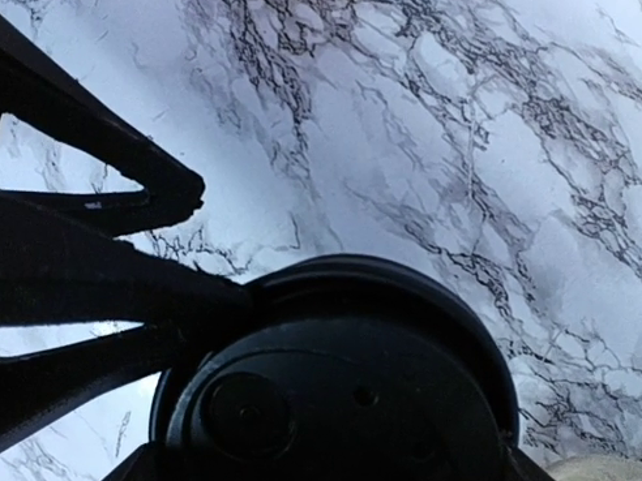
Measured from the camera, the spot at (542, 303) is 205 mm away.
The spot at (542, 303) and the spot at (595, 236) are 48 mm apart.
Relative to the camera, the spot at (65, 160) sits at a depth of 215 mm.
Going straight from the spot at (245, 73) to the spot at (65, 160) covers 108 mm.
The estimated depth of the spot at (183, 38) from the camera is 220 mm.
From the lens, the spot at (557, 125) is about 213 mm away.
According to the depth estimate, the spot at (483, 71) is 215 mm from the camera.
